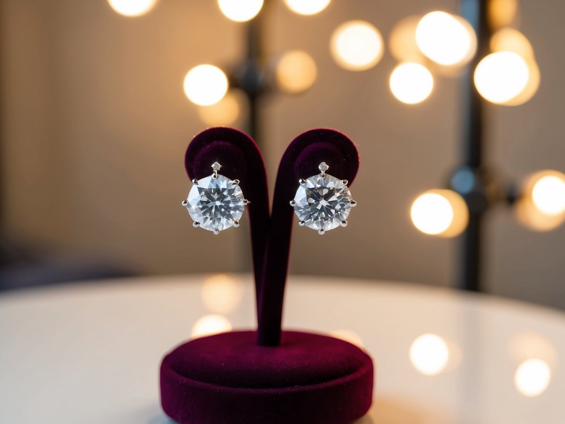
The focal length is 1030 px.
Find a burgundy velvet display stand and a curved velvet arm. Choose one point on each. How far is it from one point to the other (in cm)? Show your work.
Burgundy velvet display stand: at (267, 356), depth ≈ 24.5 cm
Curved velvet arm: at (284, 216), depth ≈ 25.0 cm
Difference across the image ≈ 3.4 cm
Depth difference = 25.0 - 24.5 = 0.5 cm
Straight-line distance = sqrt(difference across the image^2 + depth difference^2) = sqrt(3.4^2 + 0.5^2) = 3.4 cm
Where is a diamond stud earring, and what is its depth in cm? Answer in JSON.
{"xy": [322, 201], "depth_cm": 24.1}
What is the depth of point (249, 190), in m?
0.248
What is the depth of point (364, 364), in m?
0.248
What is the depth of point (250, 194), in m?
0.249
